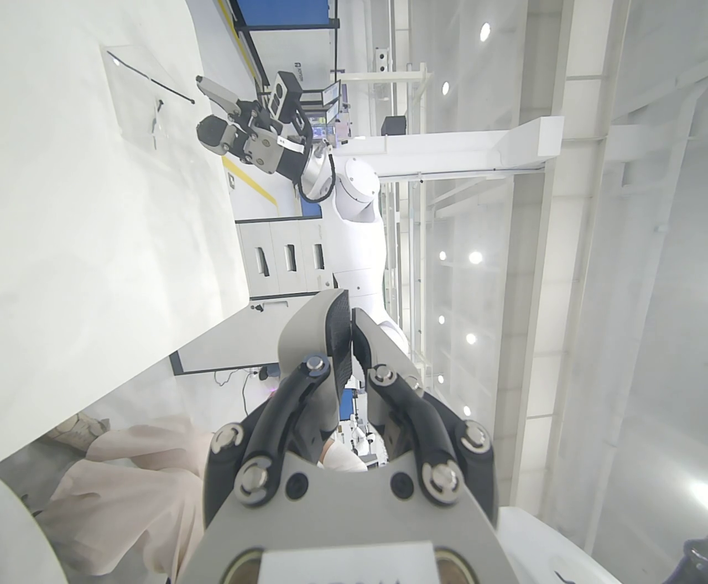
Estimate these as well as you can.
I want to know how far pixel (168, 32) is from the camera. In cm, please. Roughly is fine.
I'd say 39 cm.
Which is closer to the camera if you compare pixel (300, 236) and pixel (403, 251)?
Pixel (300, 236) sits closer.
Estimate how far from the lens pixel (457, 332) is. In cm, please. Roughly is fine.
The camera is 367 cm from pixel (457, 332).
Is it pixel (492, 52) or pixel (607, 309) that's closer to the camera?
The nearer one is pixel (607, 309).
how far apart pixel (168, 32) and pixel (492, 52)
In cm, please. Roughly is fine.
Roughly 368 cm in a straight line.
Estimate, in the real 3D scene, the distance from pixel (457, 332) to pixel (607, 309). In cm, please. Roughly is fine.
About 166 cm.
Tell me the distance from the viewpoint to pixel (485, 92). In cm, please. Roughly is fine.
Maybe 277 cm.
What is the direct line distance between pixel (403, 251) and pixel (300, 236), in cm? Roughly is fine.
roughly 358 cm
